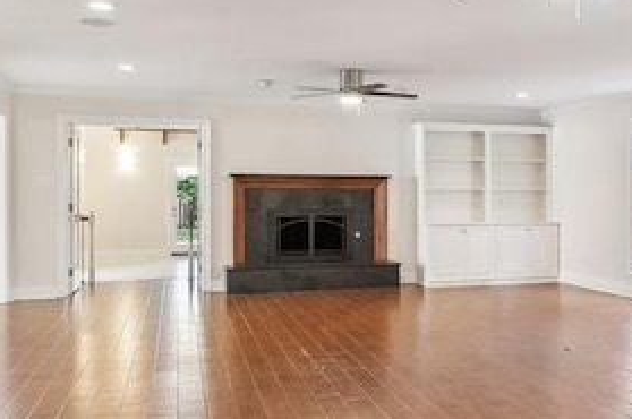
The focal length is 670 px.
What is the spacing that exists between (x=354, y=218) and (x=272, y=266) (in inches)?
49.9

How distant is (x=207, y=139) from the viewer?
9.01m

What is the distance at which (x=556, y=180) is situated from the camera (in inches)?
363

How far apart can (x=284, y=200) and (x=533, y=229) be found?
3467 mm

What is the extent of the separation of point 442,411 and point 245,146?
5903mm

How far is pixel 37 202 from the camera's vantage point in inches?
338

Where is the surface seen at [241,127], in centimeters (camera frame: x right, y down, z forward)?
(-94, -110, 913)

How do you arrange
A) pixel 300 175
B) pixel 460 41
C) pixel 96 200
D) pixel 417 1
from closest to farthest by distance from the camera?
pixel 417 1 → pixel 460 41 → pixel 300 175 → pixel 96 200

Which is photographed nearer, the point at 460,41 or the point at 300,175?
the point at 460,41

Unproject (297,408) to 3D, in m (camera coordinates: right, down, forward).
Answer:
(-0.08, 1.14, 3.99)

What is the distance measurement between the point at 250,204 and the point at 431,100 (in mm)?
2783

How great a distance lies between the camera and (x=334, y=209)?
9.18 meters

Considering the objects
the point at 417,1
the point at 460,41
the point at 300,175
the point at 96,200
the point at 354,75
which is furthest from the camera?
the point at 96,200

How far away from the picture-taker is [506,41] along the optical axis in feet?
17.3

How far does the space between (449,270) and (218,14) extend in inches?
213

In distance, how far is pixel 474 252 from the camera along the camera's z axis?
29.6 feet

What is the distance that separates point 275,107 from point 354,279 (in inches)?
99.7

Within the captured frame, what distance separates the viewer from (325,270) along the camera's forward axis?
352 inches

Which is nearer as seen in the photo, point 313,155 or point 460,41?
point 460,41

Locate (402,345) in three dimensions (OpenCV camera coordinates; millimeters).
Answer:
(732, 1107, 5533)

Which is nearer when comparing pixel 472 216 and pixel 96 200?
pixel 472 216

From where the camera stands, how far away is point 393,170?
9422 mm

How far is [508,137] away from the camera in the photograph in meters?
9.43
